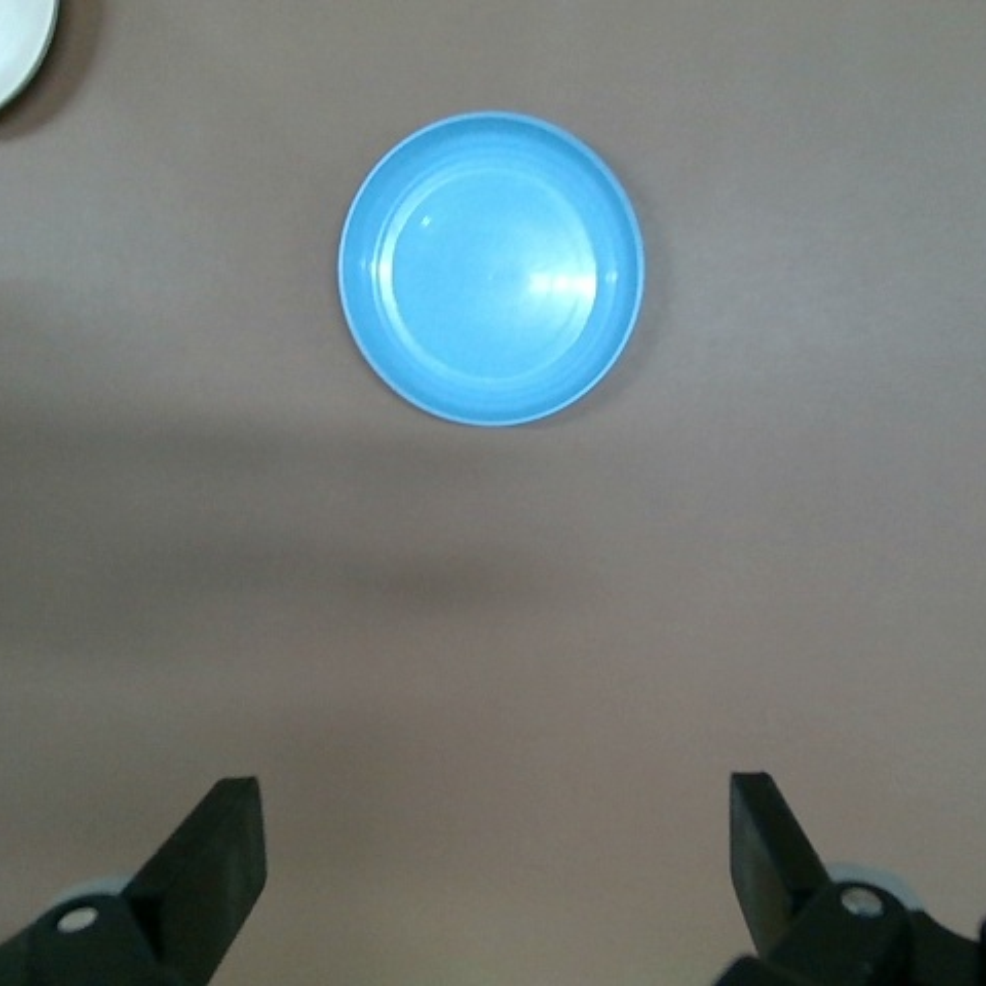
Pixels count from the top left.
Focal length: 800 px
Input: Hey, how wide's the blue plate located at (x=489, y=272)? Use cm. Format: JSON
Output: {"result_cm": 19.6}
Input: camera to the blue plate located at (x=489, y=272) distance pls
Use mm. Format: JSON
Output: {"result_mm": 531}
